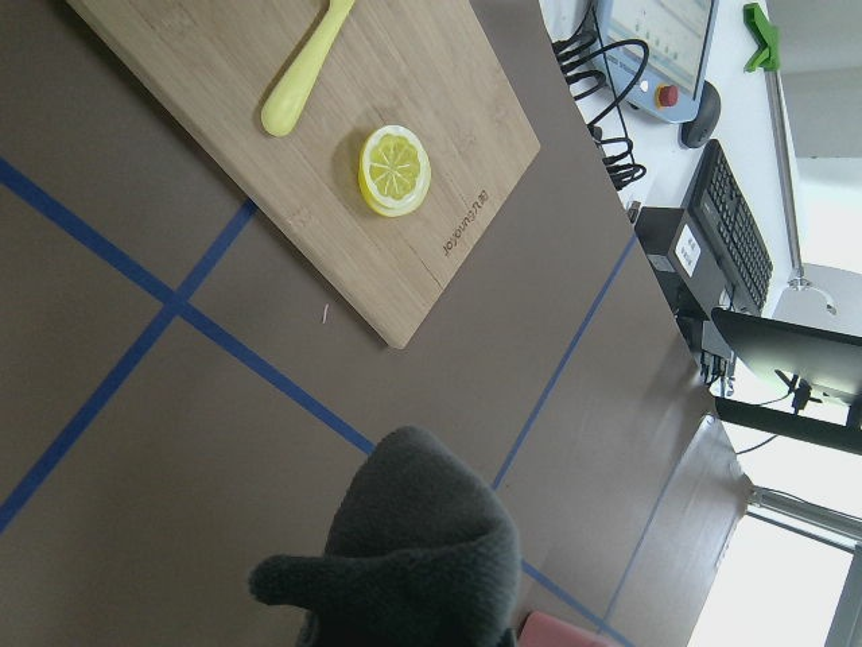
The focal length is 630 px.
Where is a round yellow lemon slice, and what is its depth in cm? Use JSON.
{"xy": [393, 170], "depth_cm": 44.4}
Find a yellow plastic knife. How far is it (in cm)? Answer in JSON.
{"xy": [305, 76], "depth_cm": 39.5}
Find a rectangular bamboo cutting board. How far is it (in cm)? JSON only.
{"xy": [465, 121], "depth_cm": 51.0}
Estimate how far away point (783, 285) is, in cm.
150.6
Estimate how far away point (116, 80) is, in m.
0.343
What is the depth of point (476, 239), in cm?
54.4
